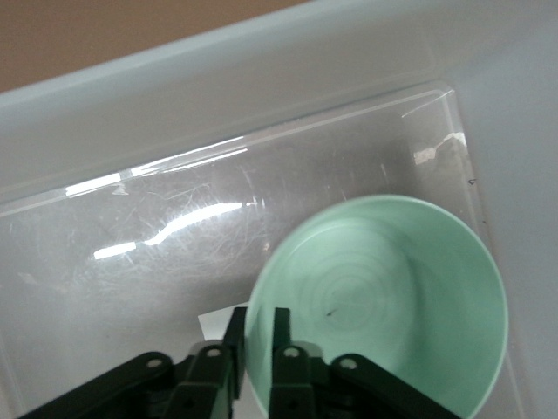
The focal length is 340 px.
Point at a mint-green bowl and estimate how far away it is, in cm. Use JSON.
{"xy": [384, 278], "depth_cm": 19.1}
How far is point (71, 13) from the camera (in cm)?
18.8
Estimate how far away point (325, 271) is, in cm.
19.0
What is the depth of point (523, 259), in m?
0.18
